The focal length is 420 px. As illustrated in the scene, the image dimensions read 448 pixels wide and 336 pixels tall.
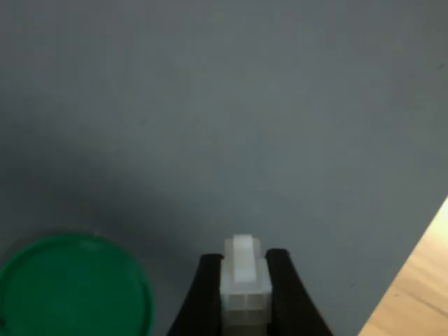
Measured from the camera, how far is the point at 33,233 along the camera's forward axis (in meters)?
0.22

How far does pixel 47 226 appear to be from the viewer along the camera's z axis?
0.22 meters

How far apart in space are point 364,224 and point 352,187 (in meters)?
0.02

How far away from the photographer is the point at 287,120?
23.6 centimetres

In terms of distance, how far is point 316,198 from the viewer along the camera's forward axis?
0.798 feet

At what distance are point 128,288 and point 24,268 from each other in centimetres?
5.5

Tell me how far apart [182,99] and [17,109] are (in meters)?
0.08

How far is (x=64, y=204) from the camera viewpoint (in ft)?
0.73

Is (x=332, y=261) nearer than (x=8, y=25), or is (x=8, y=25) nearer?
(x=8, y=25)

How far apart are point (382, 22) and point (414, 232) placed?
12.3 centimetres

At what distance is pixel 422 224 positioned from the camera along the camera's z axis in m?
0.26

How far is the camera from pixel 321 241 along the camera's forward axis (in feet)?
0.81

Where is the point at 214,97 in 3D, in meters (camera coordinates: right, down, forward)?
(-0.006, -0.038, 0.228)

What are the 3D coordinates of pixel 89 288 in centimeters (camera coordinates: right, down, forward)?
(-7.2, 6.4, 23.0)

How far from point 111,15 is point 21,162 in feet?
0.29

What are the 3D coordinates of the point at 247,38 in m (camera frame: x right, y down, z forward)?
(0.012, -0.070, 0.227)

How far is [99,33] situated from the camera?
216 mm

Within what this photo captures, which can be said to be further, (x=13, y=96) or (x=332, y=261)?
(x=332, y=261)

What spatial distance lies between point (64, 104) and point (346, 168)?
6.17 inches

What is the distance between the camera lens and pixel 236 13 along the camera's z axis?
0.23 meters
